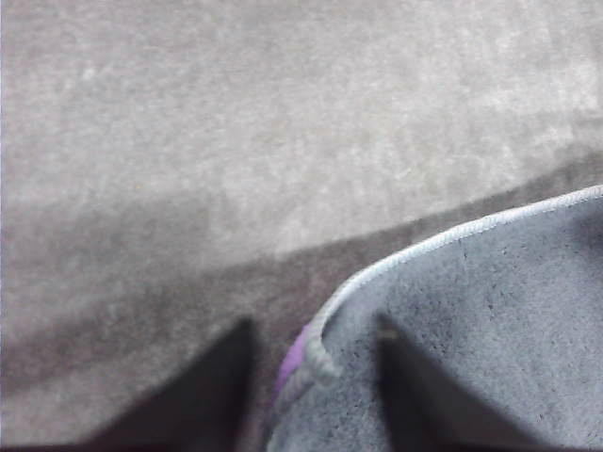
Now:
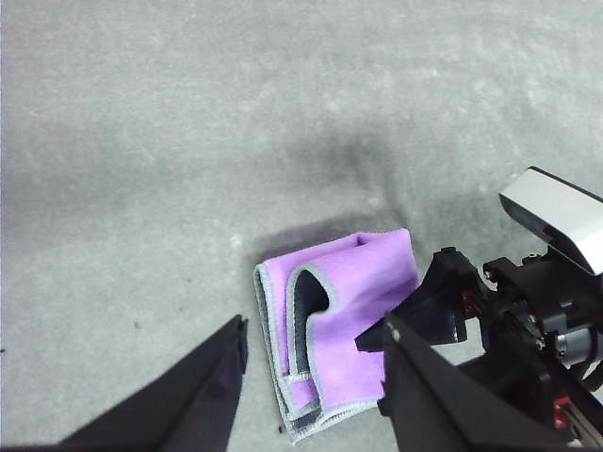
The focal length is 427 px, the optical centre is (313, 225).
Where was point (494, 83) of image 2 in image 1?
out of view
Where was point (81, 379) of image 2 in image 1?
out of view
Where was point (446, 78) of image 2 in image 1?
[586, 143]
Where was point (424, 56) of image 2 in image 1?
[554, 107]
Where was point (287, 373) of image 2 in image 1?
out of view
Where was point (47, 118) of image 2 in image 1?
out of view
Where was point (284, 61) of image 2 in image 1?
[321, 160]
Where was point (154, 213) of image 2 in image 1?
out of view
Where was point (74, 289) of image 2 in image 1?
out of view
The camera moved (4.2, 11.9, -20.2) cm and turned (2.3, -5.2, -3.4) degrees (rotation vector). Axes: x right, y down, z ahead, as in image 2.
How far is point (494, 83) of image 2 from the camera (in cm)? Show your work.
Match in image 1: out of view, so can't triangulate
Depth ~ 45.2 cm
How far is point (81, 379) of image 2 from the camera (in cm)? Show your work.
Match in image 1: out of view, so can't triangulate
Depth ~ 26.3 cm
